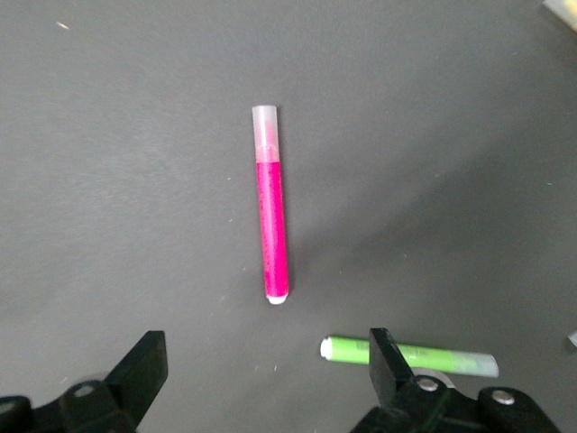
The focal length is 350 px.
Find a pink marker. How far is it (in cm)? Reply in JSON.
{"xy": [269, 187], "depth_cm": 23.1}
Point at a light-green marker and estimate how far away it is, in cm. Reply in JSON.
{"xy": [339, 349], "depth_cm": 25.6}
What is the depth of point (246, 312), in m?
0.259
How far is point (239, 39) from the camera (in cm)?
22.3
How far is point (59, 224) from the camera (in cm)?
24.2
